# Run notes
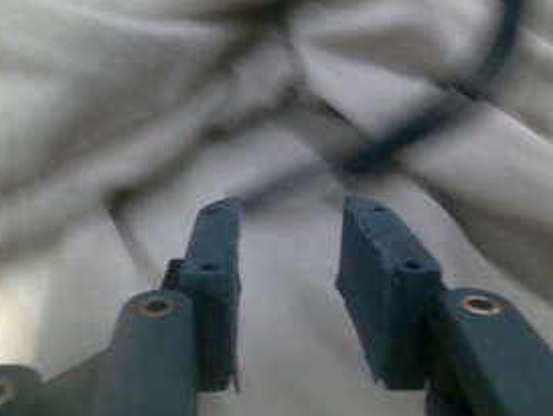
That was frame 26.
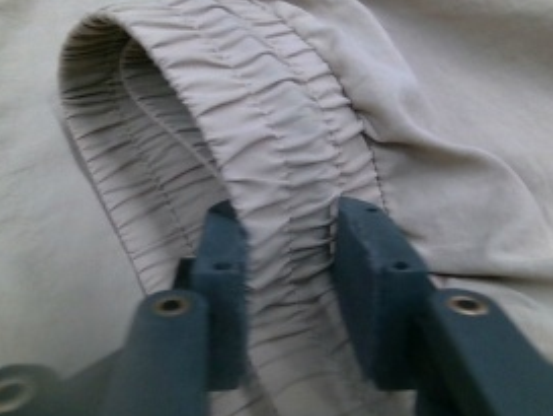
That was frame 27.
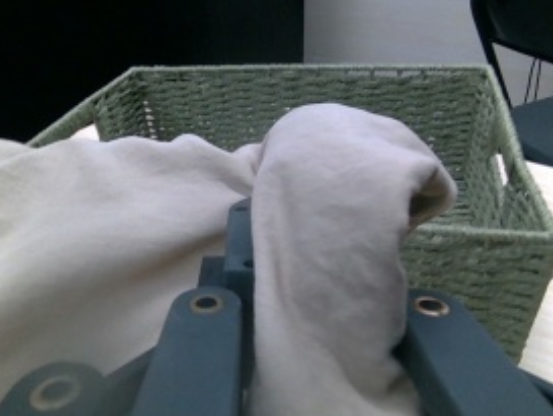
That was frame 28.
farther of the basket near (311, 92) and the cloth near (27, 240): the basket
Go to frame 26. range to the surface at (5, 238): 0.157 m
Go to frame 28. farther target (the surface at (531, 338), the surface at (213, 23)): the surface at (213, 23)
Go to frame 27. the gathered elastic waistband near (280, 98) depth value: 0.093 m
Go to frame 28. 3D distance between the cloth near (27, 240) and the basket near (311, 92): 0.383 m
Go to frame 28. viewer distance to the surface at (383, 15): 1.636 m
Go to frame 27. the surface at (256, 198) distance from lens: 0.089 m
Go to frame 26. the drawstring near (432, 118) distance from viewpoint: 0.172 m
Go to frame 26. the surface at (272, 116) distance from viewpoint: 0.185 m
